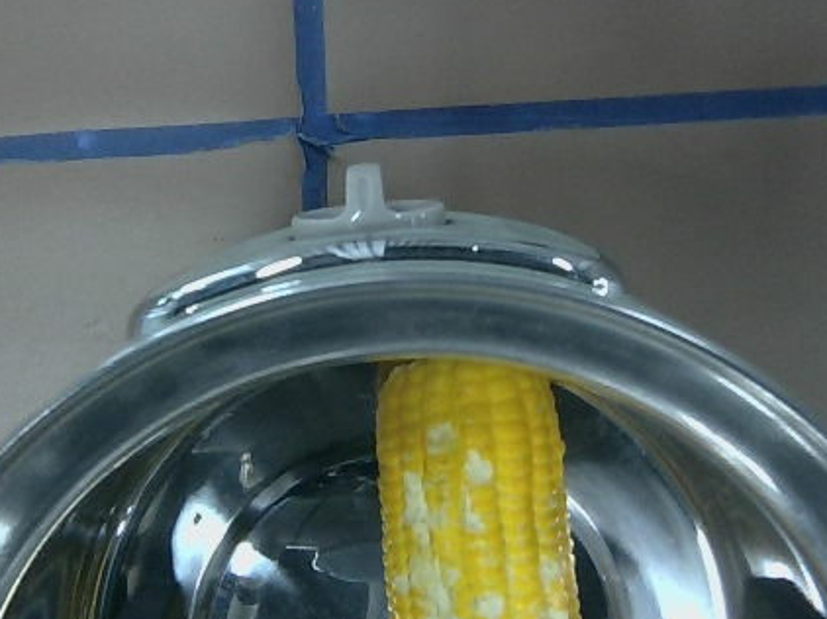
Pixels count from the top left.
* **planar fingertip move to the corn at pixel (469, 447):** right: 0.7 centimetres; up: 1.1 centimetres
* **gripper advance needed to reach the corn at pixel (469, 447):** 5.6 centimetres
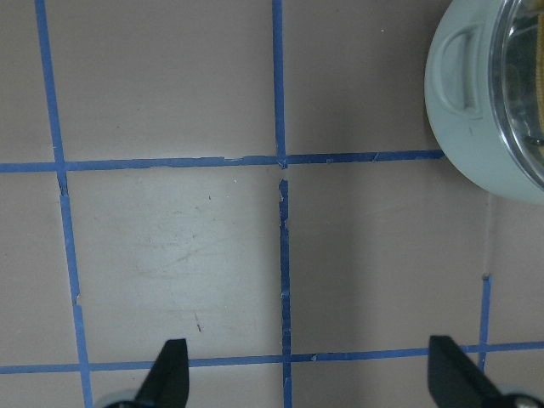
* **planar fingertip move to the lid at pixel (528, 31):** right: 23.4 centimetres; up: 20.1 centimetres
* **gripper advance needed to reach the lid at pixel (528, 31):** 25.0 centimetres
